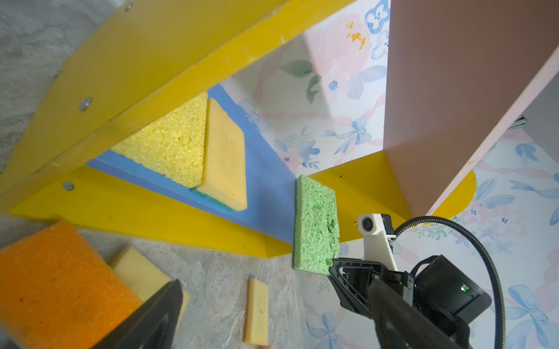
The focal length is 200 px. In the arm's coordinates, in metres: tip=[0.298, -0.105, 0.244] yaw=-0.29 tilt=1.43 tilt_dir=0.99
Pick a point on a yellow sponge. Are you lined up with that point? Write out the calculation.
Yellow sponge: pixel (224, 178)
Where the gripper would land if it went straight down: (45, 334)
Error right in the image ≈ 0.019 m
Error up in the image ≈ 0.121 m
Image right, in the arm's axes = (cos(yaw), sin(yaw)) = (cos(-0.29), sin(-0.29)) = (0.958, -0.286)
Image up, in the arm's axes = (-sin(yaw), cos(yaw)) = (0.286, 0.958)
Move = error right × image right + error up × image up = 0.019 × (0.958, -0.286) + 0.121 × (0.286, 0.958) = (0.053, 0.110) m
Target = tip + move = (0.298, -0.105) + (0.053, 0.110) = (0.351, 0.005) m
Distance to move = √(0.053² + 0.110²) = 0.122 m
Lined up (within 0.02 m)? 0.122 ≥ 0.02, so no
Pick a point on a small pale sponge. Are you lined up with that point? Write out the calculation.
Small pale sponge: pixel (257, 296)
Where the gripper would land if it went straight down: (45, 334)
Error right in the image ≈ 0.342 m
Error up in the image ≈ 0.113 m
Image right, in the arm's axes = (cos(yaw), sin(yaw)) = (cos(-0.29), sin(-0.29)) = (0.958, -0.286)
Image up, in the arm's axes = (-sin(yaw), cos(yaw)) = (0.286, 0.958)
Move = error right × image right + error up × image up = 0.342 × (0.958, -0.286) + 0.113 × (0.286, 0.958) = (0.360, 0.010) m
Target = tip + move = (0.298, -0.105) + (0.360, 0.010) = (0.658, -0.095) m
Distance to move = √(0.360² + 0.010²) = 0.360 m
Lined up (within 0.02 m)? 0.360 ≥ 0.02, so no
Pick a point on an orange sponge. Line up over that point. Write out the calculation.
Orange sponge: pixel (67, 299)
Where the gripper would land if it went straight down: (45, 334)
Error right in the image ≈ 0.001 m
Error up in the image ≈ 0.024 m
Image right, in the arm's axes = (cos(yaw), sin(yaw)) = (cos(-0.29), sin(-0.29)) = (0.958, -0.286)
Image up, in the arm's axes = (-sin(yaw), cos(yaw)) = (0.286, 0.958)
Move = error right × image right + error up × image up = 0.001 × (0.958, -0.286) + 0.024 × (0.286, 0.958) = (0.008, 0.023) m
Target = tip + move = (0.298, -0.105) + (0.008, 0.023) = (0.306, -0.082) m
Distance to move = √(0.008² + 0.023²) = 0.024 m
Lined up before the move (within 0.02 m)? 0.024 ≥ 0.02, so no
